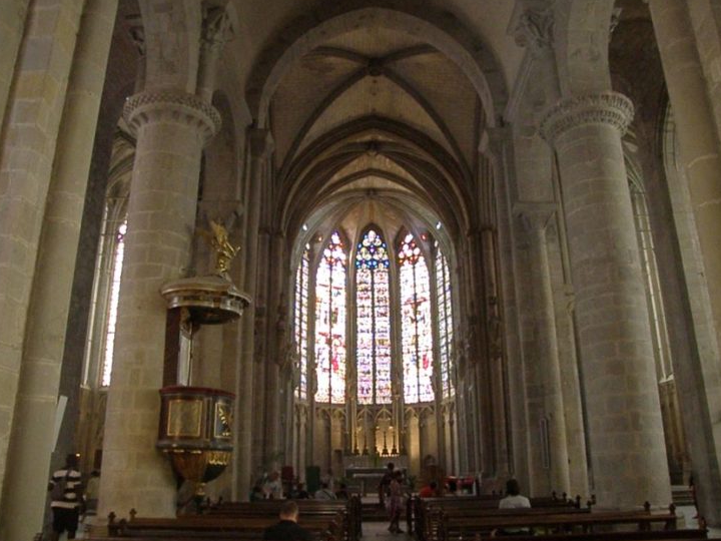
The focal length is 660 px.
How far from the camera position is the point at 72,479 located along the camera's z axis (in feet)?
32.7

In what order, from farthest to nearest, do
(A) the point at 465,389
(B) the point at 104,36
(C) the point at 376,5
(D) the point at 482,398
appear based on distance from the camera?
(A) the point at 465,389
(D) the point at 482,398
(C) the point at 376,5
(B) the point at 104,36

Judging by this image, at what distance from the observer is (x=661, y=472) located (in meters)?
8.32

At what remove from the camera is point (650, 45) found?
47.0 ft

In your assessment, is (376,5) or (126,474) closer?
(126,474)

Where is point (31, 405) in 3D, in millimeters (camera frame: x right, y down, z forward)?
(-2551, 1044, 5168)

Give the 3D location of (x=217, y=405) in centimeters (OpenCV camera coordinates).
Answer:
(-182, 172, 850)

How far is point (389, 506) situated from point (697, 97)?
1453cm

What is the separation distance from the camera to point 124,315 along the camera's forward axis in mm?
8763

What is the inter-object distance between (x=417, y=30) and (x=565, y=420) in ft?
33.8

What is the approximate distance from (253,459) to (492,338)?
8.71 meters

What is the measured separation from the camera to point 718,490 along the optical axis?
12.7 m

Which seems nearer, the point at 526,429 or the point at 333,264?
the point at 526,429

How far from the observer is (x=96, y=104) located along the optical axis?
6.11m

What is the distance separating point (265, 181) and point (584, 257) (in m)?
13.8

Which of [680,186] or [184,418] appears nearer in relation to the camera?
[184,418]

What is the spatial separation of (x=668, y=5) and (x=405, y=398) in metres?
29.8

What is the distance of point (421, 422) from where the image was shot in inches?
1344

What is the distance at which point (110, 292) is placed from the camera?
26713mm

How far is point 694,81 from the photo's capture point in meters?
6.07

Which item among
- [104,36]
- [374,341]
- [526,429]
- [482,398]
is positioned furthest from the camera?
[374,341]

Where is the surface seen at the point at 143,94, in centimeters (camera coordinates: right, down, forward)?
(-322, -262, 985)

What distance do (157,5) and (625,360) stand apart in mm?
8677
